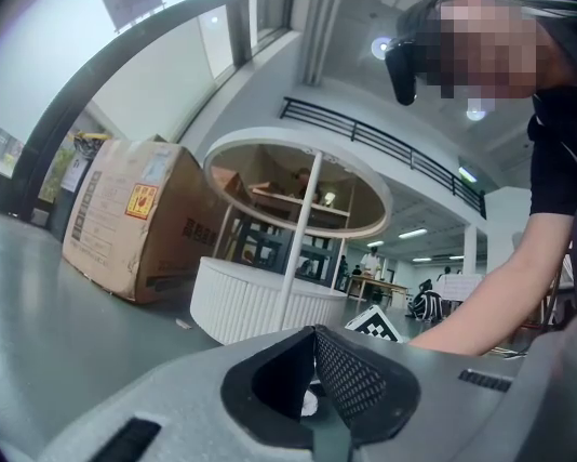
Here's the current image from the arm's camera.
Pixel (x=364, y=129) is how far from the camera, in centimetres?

Approximately 320.4 cm.

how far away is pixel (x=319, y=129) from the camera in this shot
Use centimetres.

314.6 cm.

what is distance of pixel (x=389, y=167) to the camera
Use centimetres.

About 278.3 cm.

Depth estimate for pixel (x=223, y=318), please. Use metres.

It's about 0.293 m away.

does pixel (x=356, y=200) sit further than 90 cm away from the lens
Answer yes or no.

No.

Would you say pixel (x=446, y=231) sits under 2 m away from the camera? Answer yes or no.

No.

